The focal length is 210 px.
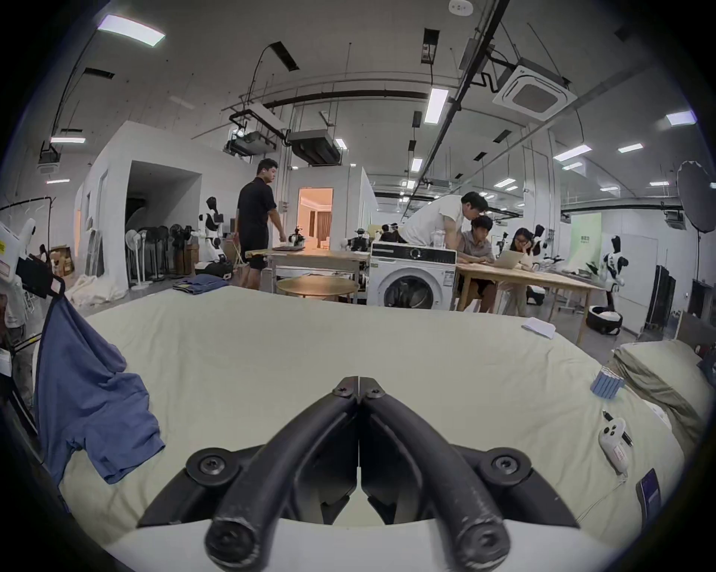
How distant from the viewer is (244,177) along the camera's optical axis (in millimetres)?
5007

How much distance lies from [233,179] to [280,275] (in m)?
3.43

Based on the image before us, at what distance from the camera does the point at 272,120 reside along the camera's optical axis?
132.32 inches

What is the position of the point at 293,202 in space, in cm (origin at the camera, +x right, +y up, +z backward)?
(-205.9, 266.0, -622.3)

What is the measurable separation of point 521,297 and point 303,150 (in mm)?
5744

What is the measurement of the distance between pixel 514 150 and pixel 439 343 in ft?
25.63

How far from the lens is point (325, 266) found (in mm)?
1582

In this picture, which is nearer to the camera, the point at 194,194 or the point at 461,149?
the point at 194,194

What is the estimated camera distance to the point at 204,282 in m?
0.95

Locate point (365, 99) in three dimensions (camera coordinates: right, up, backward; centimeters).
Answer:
(22.6, 552.9, -465.8)

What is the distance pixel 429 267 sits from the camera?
135.1cm

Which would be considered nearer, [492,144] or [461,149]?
[492,144]

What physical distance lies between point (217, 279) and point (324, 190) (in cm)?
596.9

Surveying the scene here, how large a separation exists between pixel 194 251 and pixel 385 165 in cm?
732.5

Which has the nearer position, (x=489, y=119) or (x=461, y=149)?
(x=489, y=119)

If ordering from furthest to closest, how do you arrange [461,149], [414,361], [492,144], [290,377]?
[461,149], [492,144], [414,361], [290,377]

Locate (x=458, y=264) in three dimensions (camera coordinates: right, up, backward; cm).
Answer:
(72.7, 15.4, -141.6)

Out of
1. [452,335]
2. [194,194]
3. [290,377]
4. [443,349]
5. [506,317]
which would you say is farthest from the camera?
[194,194]

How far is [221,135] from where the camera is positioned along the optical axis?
13.157 ft

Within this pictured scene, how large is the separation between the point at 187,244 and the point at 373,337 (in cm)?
509.9

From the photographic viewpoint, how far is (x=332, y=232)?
6.31 metres

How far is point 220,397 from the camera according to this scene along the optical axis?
0.31 m

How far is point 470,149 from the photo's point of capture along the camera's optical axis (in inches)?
263.24
